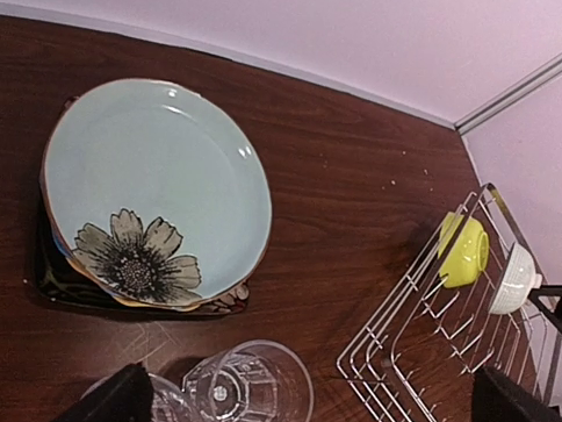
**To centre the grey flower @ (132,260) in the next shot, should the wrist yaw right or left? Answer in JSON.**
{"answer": "left"}

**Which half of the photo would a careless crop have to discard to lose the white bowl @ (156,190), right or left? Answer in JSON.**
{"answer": "left"}

